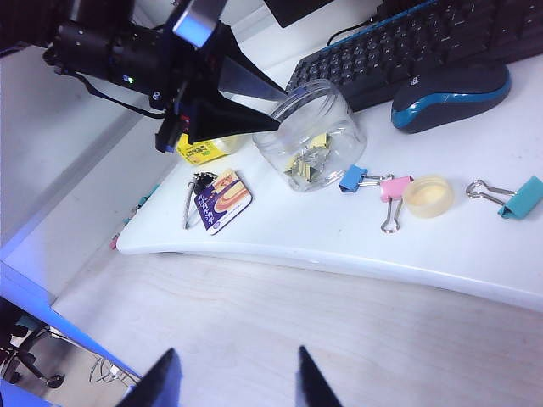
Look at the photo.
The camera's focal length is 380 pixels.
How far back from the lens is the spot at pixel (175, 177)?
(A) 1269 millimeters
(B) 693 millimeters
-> (B)
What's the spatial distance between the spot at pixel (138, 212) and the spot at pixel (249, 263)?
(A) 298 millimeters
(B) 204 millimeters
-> (A)
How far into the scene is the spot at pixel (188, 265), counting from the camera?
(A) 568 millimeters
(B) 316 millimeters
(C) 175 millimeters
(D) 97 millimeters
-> (A)
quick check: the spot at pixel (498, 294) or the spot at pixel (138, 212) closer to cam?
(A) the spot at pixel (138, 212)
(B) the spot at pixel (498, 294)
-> (B)
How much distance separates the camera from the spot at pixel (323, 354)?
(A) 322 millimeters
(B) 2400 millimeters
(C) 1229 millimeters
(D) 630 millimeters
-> (A)
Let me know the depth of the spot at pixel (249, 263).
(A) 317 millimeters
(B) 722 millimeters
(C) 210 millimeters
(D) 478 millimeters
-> (D)
